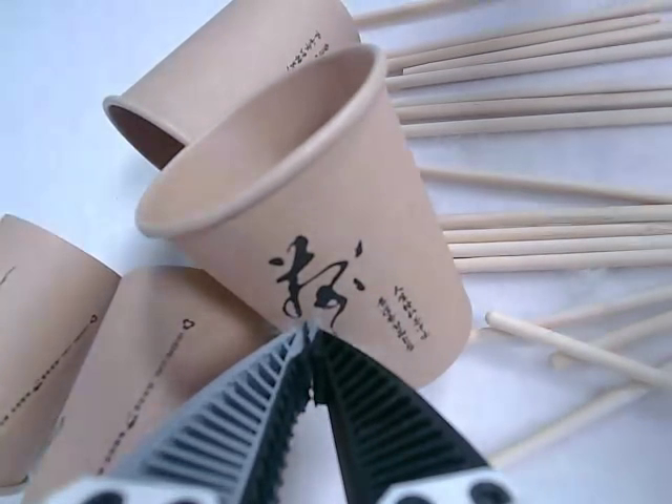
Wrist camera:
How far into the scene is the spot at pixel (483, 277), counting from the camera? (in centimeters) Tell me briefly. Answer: About 18.1 cm.
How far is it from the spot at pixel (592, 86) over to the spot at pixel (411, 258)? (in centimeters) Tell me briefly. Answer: Estimated: 13.6 cm.
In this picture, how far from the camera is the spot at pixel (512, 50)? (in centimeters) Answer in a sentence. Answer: I'd say 21.6 cm.
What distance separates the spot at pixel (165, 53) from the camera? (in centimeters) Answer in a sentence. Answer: I'd say 27.7 cm.
